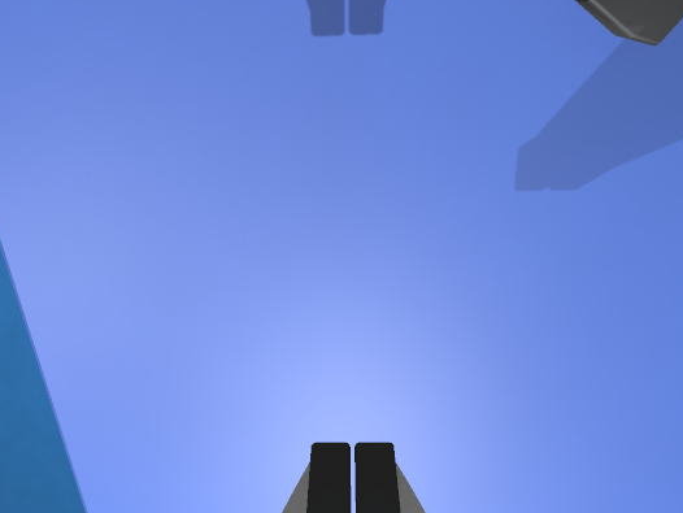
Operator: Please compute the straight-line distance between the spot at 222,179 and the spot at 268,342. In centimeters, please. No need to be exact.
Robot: My estimate is 5 cm.
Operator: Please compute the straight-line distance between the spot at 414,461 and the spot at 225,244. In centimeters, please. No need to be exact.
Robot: My estimate is 9 cm.
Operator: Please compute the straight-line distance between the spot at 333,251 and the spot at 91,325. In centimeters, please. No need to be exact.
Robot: My estimate is 7 cm.
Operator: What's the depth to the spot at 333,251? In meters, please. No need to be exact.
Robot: Maybe 0.16 m.
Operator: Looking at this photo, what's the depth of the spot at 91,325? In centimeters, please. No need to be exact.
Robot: About 17 cm.
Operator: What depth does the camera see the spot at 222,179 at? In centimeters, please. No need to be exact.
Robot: Maybe 15 cm.
